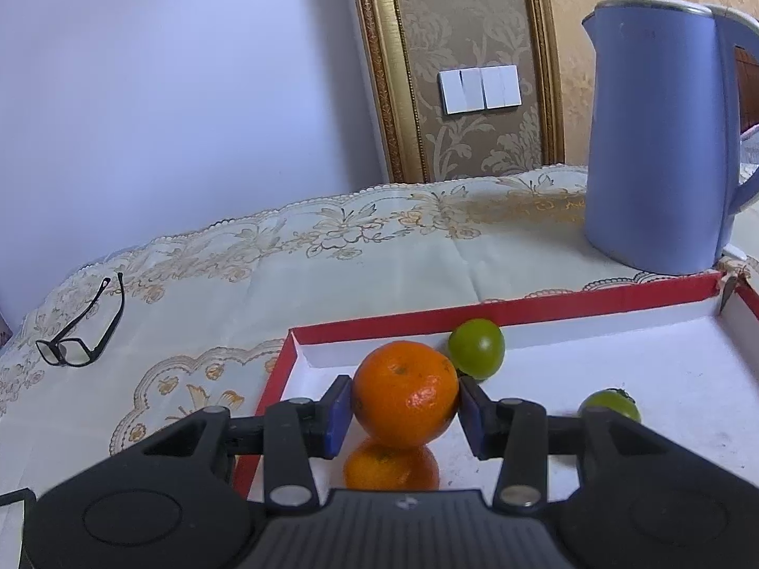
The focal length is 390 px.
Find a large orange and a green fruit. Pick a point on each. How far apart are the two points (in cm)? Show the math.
Large orange: pixel (404, 383), depth ≈ 12.7 cm
Green fruit: pixel (476, 344), depth ≈ 21.4 cm
Gap in the image plane ≈ 4.0 cm
Depth gap = 21.4 - 12.7 = 8.7 cm
Total distance = sqrt(gap in the image plane^2 + depth gap^2) = sqrt(4.0^2 + 8.7^2) = 9.6 cm
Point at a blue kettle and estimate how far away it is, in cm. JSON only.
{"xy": [666, 194], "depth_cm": 25.3}
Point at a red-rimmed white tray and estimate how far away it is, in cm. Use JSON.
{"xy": [727, 386], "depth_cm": 17.5}
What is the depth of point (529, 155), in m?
0.811
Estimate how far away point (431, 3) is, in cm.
60.6
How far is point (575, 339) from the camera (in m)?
0.237
